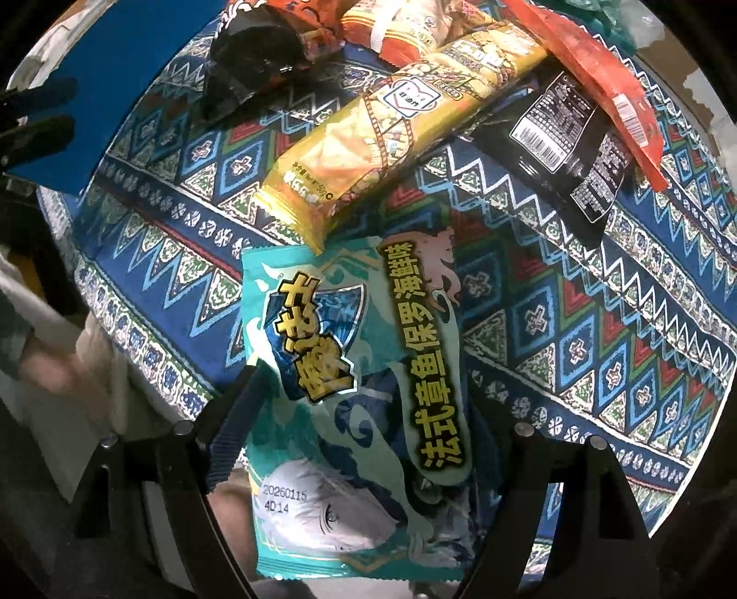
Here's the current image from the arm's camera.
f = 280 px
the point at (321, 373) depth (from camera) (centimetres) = 9.7
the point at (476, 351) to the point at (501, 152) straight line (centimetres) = 15.7
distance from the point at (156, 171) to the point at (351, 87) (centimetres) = 20.8
